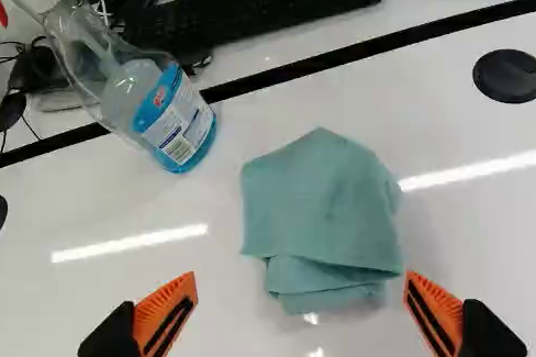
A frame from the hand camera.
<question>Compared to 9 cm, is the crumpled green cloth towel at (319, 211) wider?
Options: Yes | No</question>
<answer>Yes</answer>
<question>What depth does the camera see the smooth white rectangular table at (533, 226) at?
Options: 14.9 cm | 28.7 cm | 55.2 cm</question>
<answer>28.7 cm</answer>
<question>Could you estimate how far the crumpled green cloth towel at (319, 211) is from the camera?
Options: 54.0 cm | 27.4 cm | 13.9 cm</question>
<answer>27.4 cm</answer>
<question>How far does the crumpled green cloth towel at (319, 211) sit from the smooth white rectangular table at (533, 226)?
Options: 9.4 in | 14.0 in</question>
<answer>9.4 in</answer>
